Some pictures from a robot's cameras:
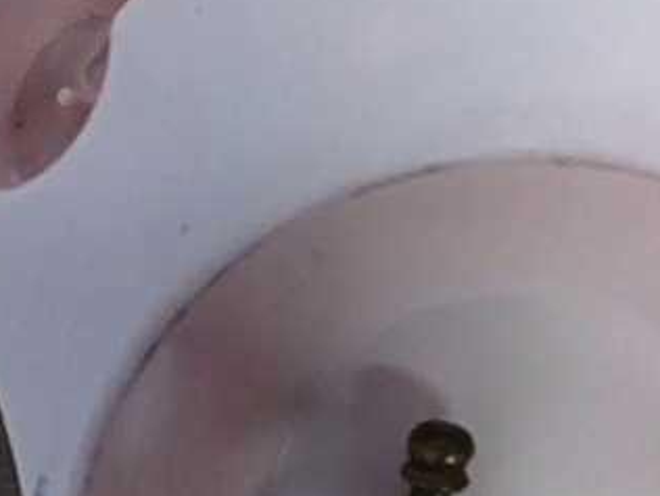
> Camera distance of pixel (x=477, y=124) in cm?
About 7.6 cm from the camera.
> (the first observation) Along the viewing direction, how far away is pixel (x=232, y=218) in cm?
It's about 8.2 cm away.
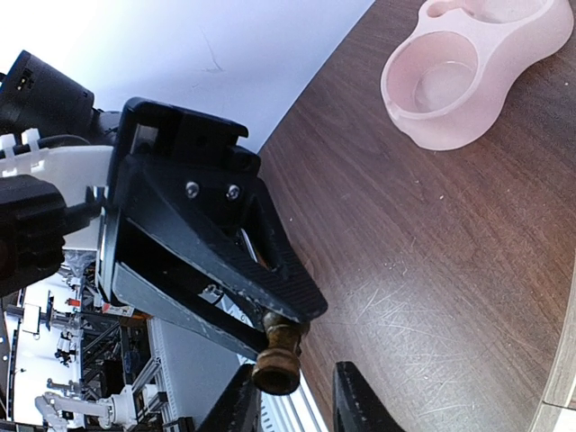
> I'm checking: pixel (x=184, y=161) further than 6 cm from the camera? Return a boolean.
True
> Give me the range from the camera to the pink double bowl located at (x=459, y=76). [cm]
Depth: 31.7 cm.
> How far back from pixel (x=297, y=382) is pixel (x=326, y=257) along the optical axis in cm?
Close to 33.8 cm.
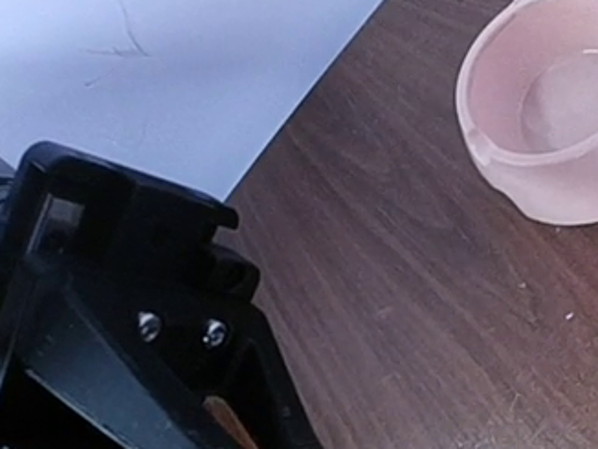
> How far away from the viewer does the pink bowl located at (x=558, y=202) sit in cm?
That's 34.5 cm.
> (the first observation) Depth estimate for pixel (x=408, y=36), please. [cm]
7.9 cm from the camera.
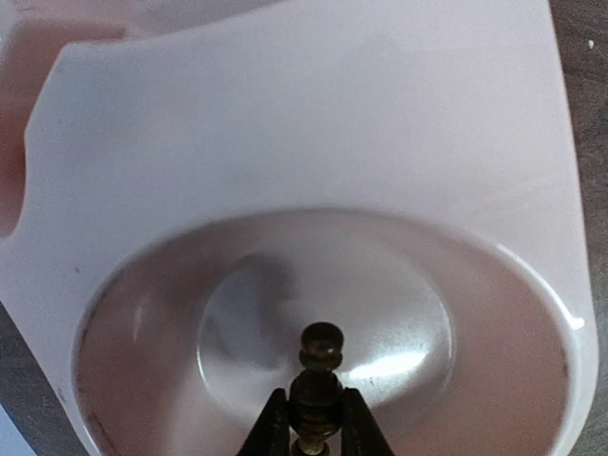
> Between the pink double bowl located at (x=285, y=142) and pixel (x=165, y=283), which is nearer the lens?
Closer: the pink double bowl located at (x=285, y=142)
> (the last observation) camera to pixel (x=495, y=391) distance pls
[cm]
It's about 7.5 cm away.
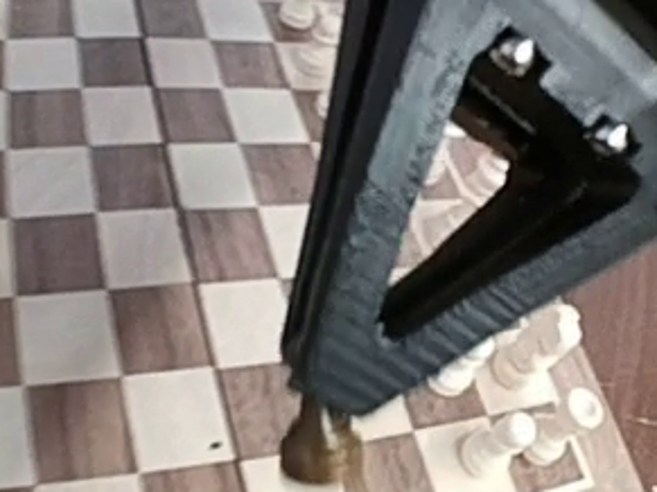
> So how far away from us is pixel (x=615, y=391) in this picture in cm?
30.8 cm from the camera.
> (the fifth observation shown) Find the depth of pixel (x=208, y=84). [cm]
I'd say 30.1 cm.
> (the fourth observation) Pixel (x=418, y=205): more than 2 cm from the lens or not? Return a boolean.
True
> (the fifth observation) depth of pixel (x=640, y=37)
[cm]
I'd say 10.8 cm.
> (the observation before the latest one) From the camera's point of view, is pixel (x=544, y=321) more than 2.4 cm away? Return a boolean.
True
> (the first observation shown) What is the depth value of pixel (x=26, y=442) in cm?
Roughly 8.7 cm from the viewpoint.
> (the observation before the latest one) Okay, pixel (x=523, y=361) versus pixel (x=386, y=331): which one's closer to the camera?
It looks like pixel (x=523, y=361) is nearer.
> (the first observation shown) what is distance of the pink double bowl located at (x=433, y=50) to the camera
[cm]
The camera is 7.8 cm from the pink double bowl located at (x=433, y=50).
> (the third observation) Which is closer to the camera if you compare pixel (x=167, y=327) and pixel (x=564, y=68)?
Going with pixel (x=167, y=327).
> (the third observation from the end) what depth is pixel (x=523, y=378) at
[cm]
33.9 cm.
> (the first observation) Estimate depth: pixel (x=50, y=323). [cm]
Maybe 8.7 cm.
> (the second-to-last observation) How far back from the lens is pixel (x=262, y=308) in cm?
9.9 cm, roughly.
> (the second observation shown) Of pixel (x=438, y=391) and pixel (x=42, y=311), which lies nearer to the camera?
Closer: pixel (x=438, y=391)
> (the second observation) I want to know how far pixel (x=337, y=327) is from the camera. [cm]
36.9 cm or so.
